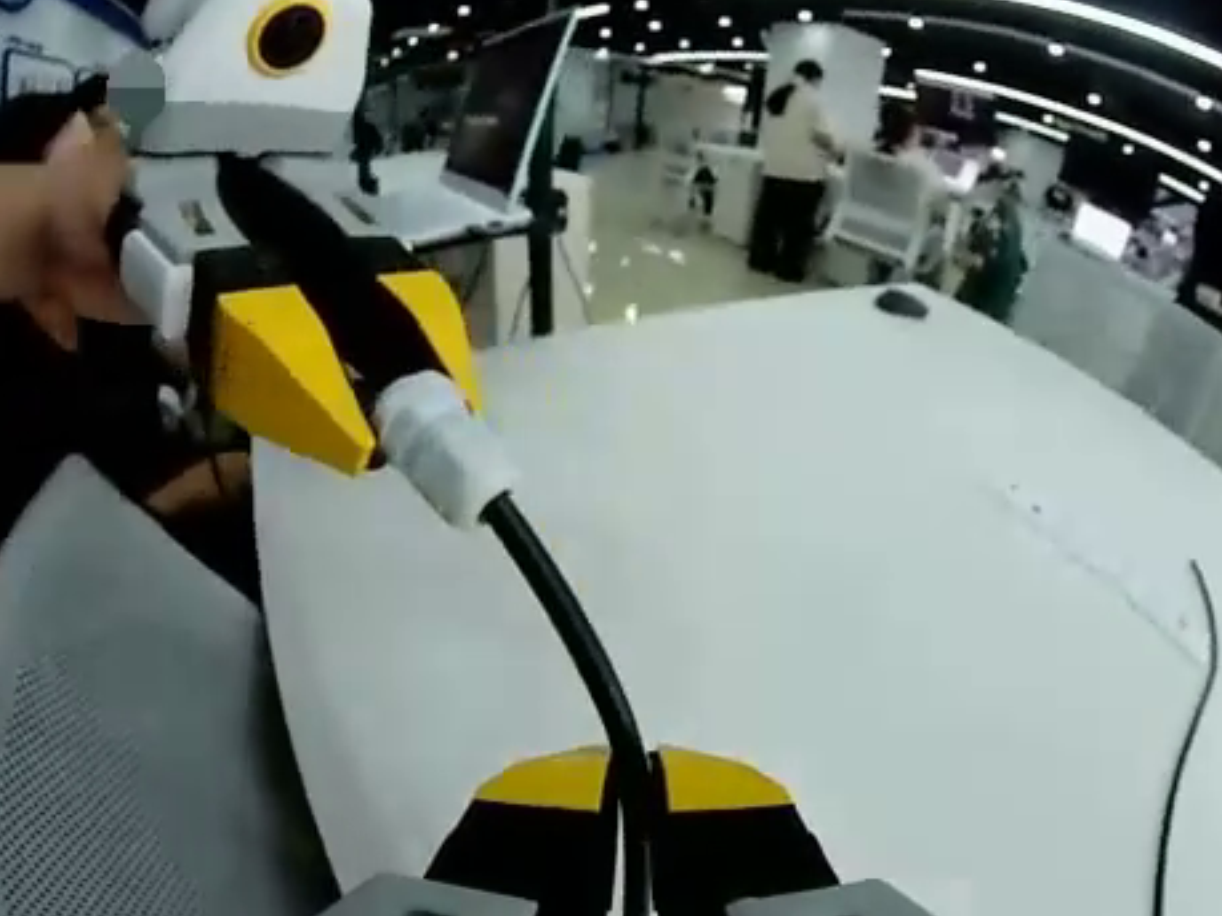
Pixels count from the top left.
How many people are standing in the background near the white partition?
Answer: One person is standing there.
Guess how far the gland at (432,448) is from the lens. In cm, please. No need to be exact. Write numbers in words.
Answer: Ten centimetres.
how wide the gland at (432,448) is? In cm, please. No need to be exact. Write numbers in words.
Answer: Two centimetres.
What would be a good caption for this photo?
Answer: Two robot grippers handle a black cable with a white fitting above a white table in a busy office.
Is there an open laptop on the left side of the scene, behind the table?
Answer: Yes, there is.
